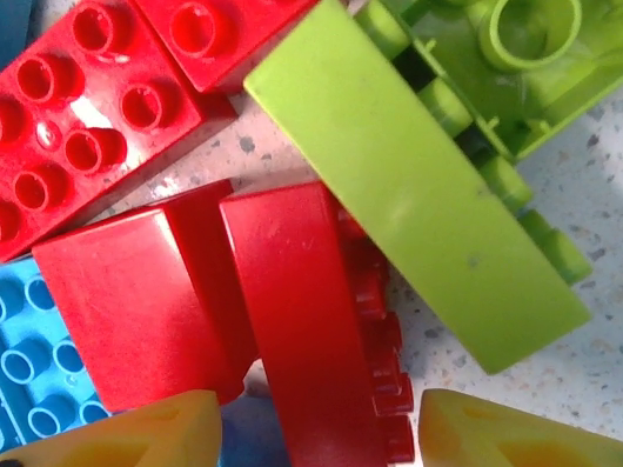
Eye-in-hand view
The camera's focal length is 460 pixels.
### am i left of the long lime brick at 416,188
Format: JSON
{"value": true}

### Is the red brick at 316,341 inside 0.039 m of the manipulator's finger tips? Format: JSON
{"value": true}

